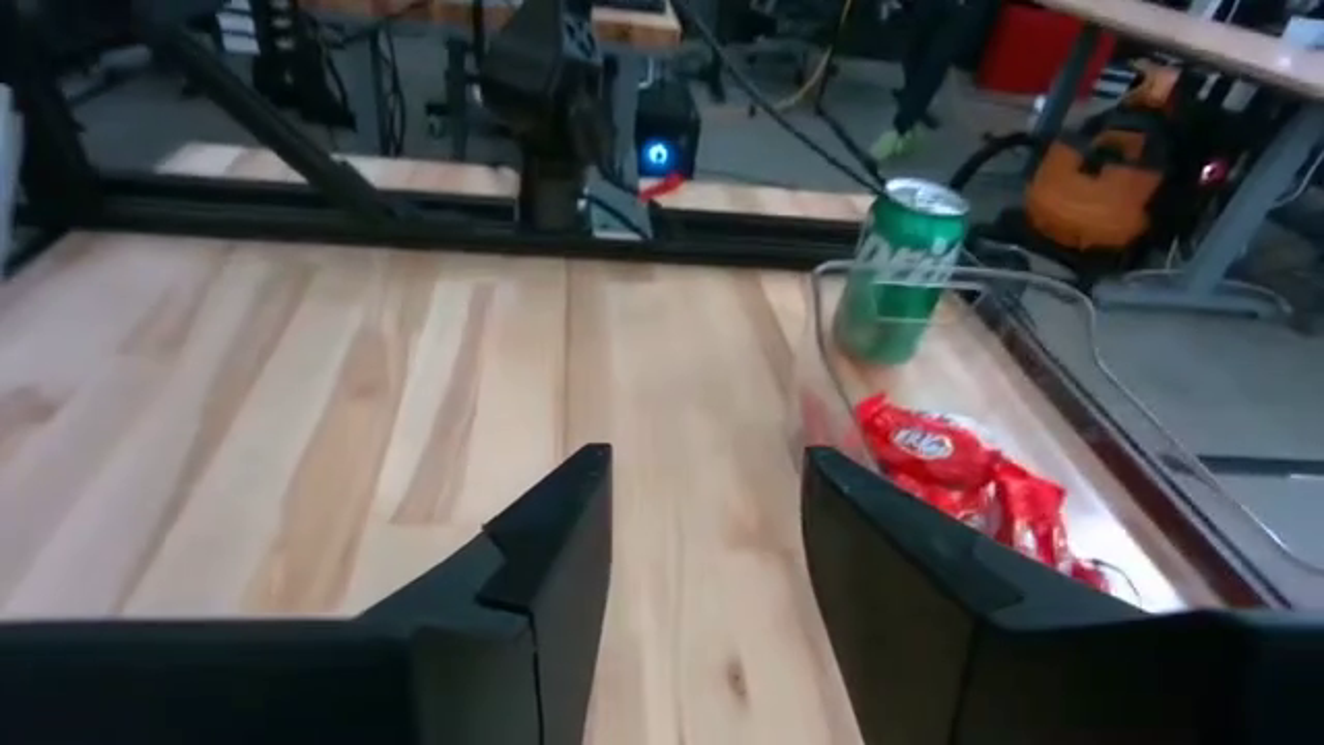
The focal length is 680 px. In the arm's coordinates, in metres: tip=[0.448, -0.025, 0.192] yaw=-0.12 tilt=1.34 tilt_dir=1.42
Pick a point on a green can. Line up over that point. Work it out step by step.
Green can: pixel (913, 234)
Where the gripper would land: below the picture
Error right in the picture: about 0.160 m
Error up in the picture: about 0.327 m
Picture right, in the arm's axes = (cos(yaw), sin(yaw)) = (cos(-0.12), sin(-0.12)) = (0.993, -0.120)
Picture up, in the arm's axes = (-sin(yaw), cos(yaw)) = (0.120, 0.993)
Move = error right * picture right + error up * picture up = 0.160 * (0.993, -0.120) + 0.327 * (0.120, 0.993) = (0.198, 0.306) m
Goal = tip + move = (0.448, -0.025) + (0.198, 0.306) = (0.646, 0.281) m
Distance to move = sqrt(0.198^2 + 0.306^2) = 0.364 m
Lined up already (within 0.02 m)? 0.364 >= 0.02, so no
